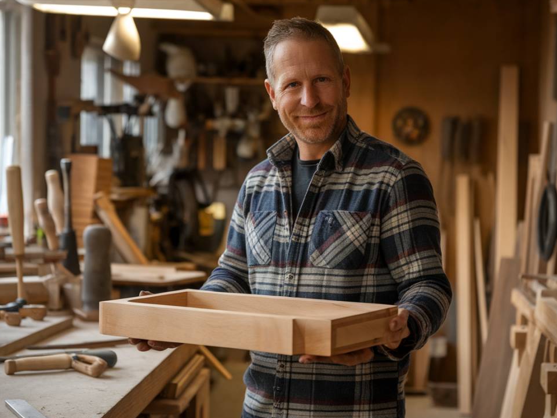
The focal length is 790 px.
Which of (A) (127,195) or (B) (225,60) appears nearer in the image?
(A) (127,195)

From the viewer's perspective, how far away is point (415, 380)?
6189 mm

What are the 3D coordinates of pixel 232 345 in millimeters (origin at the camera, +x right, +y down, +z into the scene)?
(-96, 284, 1642)

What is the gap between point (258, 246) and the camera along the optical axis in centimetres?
207

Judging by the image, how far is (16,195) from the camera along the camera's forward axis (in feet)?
9.53

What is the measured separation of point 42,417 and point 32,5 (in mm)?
2335

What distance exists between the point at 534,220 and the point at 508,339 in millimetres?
728

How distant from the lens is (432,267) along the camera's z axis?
6.03 ft

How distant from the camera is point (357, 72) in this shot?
655 centimetres

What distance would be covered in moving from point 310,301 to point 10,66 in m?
3.56

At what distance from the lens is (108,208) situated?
457 centimetres

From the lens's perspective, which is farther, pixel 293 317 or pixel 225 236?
pixel 225 236

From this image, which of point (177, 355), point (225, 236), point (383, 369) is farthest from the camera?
point (225, 236)

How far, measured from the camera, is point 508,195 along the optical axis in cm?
568

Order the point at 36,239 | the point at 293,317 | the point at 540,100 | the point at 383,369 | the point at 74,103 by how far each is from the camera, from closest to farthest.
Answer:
the point at 293,317 → the point at 383,369 → the point at 36,239 → the point at 74,103 → the point at 540,100

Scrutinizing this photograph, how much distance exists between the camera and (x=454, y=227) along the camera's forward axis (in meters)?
6.51

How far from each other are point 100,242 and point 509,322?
8.16 ft

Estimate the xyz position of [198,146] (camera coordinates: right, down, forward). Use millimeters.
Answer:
(-802, -622, 7921)

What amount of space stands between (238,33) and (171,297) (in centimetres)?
651

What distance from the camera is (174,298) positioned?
78.2 inches

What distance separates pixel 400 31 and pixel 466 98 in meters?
0.80

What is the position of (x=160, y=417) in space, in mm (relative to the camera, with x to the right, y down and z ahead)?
(-393, 697, 2641)

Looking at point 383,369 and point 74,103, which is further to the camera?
point 74,103
